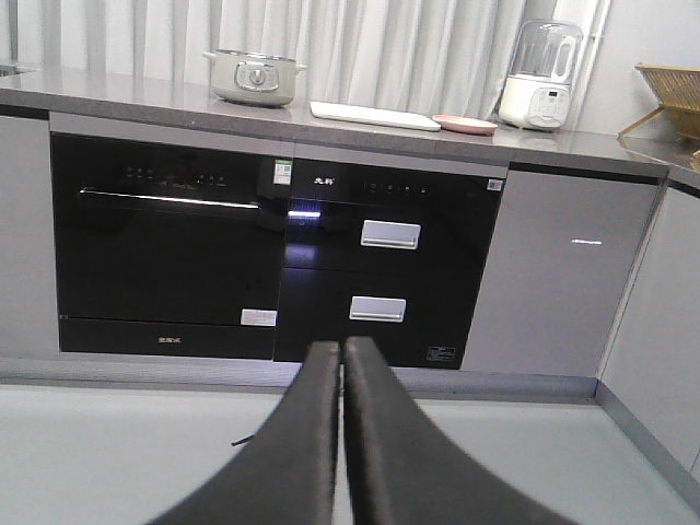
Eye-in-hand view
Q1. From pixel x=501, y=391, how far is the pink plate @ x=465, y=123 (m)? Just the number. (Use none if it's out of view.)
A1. 0.86

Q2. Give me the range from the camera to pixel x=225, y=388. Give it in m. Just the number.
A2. 1.62

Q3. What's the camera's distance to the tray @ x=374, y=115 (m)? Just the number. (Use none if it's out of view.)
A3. 1.64

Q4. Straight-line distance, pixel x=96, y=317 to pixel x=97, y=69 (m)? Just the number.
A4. 0.89

